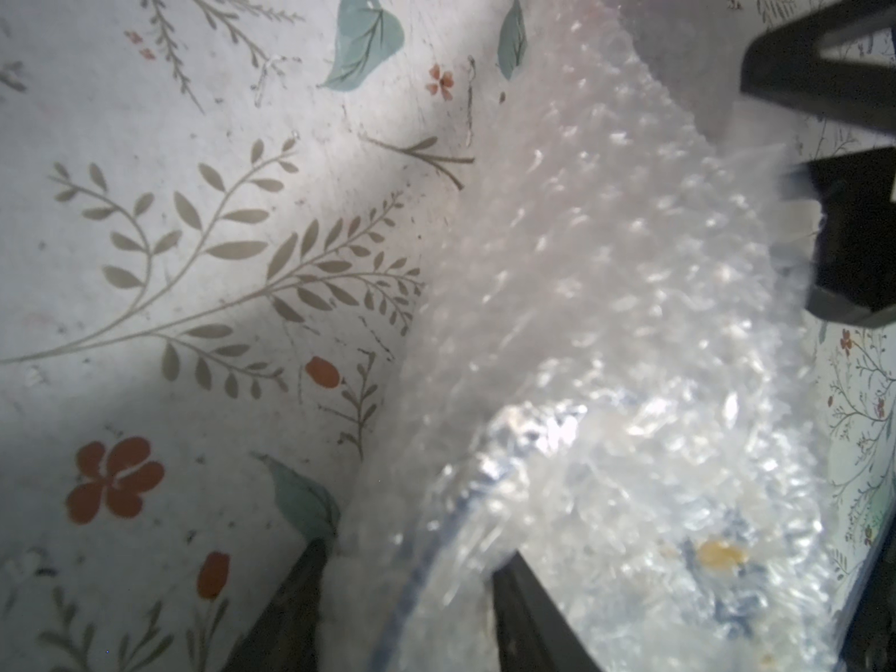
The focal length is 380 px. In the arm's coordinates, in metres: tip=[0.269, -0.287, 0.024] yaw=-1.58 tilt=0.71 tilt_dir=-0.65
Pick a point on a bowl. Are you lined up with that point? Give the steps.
Bowl: at (689, 563)
Spot straight below the gripper: (385, 540)
Error right in the image: about 0.075 m
Error up in the image: about -0.006 m
Image right, in the arm's axes = (cos(yaw), sin(yaw)) = (cos(-1.58), sin(-1.58)) = (-0.009, -1.000)
Image up, in the arm's axes = (-sin(yaw), cos(yaw)) = (1.000, -0.009)
Move = error right * image right + error up * image up = 0.075 * (-0.009, -1.000) + (-0.006) * (1.000, -0.009) = (-0.007, -0.075) m
Target = tip + move = (0.269, -0.287) + (-0.007, -0.075) = (0.262, -0.362) m
Distance to move = sqrt((-0.007)^2 + (-0.075)^2) = 0.075 m
Lined up (within 0.02 m)? 0.075 >= 0.02, so no
